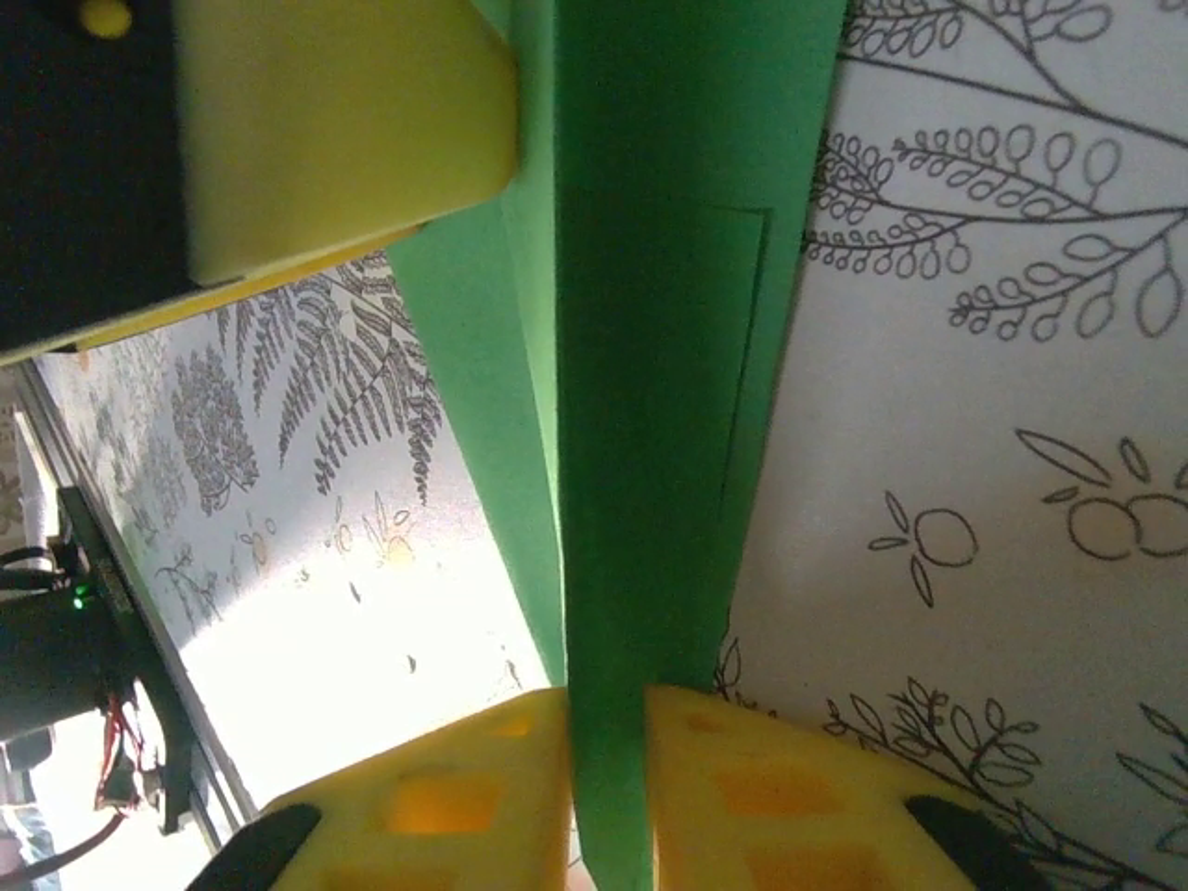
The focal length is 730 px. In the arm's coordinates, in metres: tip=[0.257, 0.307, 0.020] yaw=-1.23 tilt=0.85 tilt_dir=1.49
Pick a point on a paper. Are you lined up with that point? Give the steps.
Paper: at (650, 372)
Going straight down, the gripper lands at: (608, 721)
Error right in the picture ~ 0.008 m
Error up in the picture ~ 0.045 m
Picture right, in the arm's axes = (cos(yaw), sin(yaw)) = (cos(-1.23), sin(-1.23)) = (0.334, -0.942)
Picture up, in the arm's axes = (-sin(yaw), cos(yaw)) = (0.942, 0.334)
Move = error right * picture right + error up * picture up = 0.008 * (0.334, -0.942) + 0.045 * (0.942, 0.334) = (0.045, 0.007) m
Goal = tip + move = (0.257, 0.307) + (0.045, 0.007) = (0.302, 0.314) m
Distance to move = sqrt(0.045**2 + 0.007**2) = 0.046 m
Lined up (within 0.02 m)? 0.046 >= 0.02, so no
